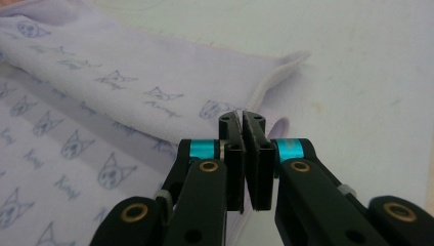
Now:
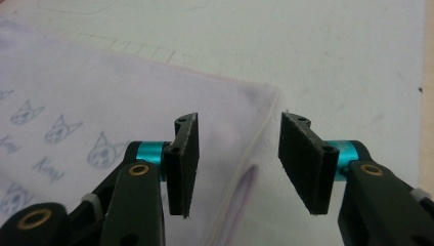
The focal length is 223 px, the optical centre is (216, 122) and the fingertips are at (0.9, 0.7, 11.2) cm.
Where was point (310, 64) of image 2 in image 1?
[335, 57]
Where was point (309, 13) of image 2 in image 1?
[336, 17]
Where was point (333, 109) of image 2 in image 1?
[354, 93]
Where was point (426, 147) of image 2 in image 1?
out of view
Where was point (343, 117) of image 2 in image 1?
[363, 100]
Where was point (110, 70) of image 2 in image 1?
[161, 50]
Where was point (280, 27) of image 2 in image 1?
[309, 26]
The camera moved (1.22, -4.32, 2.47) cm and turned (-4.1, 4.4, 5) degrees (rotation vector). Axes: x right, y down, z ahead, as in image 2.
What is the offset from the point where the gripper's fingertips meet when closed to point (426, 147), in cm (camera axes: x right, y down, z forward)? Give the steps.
In image 1: out of view, so can't triangulate
Depth ≈ 13.2 cm
Right of the camera = (x − centre x) × depth ÷ focal length = (426 − 216) × 13.2 ÷ 223 = 12.4 cm
Down from the camera = (y − centre y) × depth ÷ focal length = (147 − 122) × 13.2 ÷ 223 = 1.5 cm
From the fingertips = (right, down, depth) − fingertips = (12.4, 1.5, 13.2) − (0.9, 0.7, 11.2) = (11.5, 0.8, 2.0) cm
Is that point where the fingertips would close? no
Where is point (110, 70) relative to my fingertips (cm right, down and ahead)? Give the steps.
In image 1: (161, 50)
Lens distortion: small
Without the rotation = (161, 50) rotated by (4.1, -4.4, -5) degrees = (134, 36)
Shift in y = 36 − 70 = -34 px
Pixels from centre = 36 − 122 = -86 px
Depth = (focal length × move down − pixels from centre × move ahead) ÷ shift = (223 × (-4.32) − (-86) × 2.47) ÷ (-34) = (-963.36 − (-212.42)) ÷ (-34) = -750.94 ÷ (-34) = 22.1 cm
Right of the camera = (x − centre x) × depth ÷ focal length = (110 − 216) × 22.1 ÷ 223 = -10.5 cm
Down from the camera = (y − centre y) × depth ÷ focal length = (70 − 122) × 22.1 ÷ 223 = -5.2 cm
From the fingertips = (right, down, depth) − fingertips = (-10.5, -5.2, 22.1) − (0.9, 0.7, 11.2) = (-11.4, -5.9, 10.9) cm
Is that point where the fingertips would close? no
